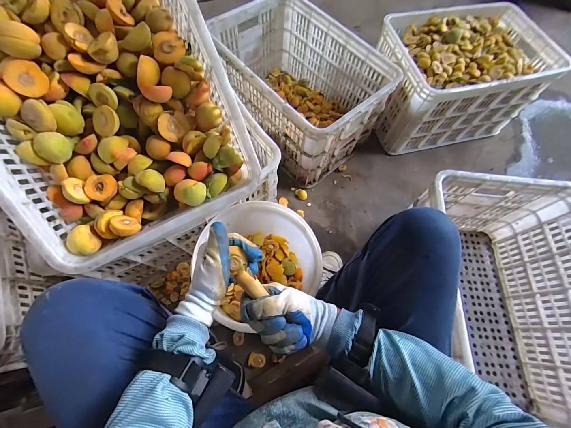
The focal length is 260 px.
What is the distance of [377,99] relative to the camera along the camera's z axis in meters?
0.69

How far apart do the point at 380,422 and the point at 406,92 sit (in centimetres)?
81.7

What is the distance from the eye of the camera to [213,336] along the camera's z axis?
2.147 ft

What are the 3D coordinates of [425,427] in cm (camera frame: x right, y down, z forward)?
(15.4, 23.6, 28.9)

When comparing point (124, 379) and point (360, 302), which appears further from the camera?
point (360, 302)

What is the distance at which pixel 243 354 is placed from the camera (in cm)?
66.7

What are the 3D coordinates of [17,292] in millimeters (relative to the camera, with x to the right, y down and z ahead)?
(-470, 137, 463)

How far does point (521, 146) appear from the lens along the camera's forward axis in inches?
38.91

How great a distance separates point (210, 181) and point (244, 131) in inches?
4.38

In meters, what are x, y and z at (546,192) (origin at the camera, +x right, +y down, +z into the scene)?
(0.633, -0.052, 0.619)

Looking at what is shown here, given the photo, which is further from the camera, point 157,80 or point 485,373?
point 485,373

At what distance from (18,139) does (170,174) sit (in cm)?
23.7

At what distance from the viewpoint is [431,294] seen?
370mm

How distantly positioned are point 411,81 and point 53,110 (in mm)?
837

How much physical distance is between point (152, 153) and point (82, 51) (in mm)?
194

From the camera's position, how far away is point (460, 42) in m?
0.78

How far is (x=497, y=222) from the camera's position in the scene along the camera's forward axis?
31.07 inches

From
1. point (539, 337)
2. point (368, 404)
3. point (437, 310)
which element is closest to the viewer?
point (368, 404)

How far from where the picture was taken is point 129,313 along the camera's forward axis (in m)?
0.35

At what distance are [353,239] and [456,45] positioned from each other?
0.68 meters

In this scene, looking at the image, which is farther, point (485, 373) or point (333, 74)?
point (333, 74)

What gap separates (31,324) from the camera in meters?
0.32

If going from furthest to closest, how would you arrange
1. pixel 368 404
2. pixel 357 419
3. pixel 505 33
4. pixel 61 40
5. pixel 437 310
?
pixel 505 33 → pixel 61 40 → pixel 437 310 → pixel 368 404 → pixel 357 419
